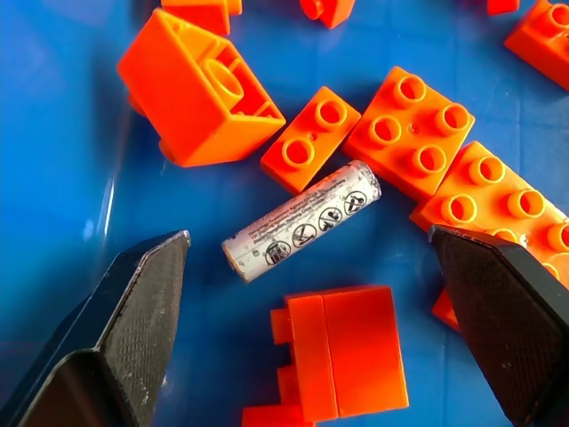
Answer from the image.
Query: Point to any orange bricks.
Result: <197, 85>
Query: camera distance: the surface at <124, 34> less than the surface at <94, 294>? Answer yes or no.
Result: no
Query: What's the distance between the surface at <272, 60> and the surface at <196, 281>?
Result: 8.0 centimeters
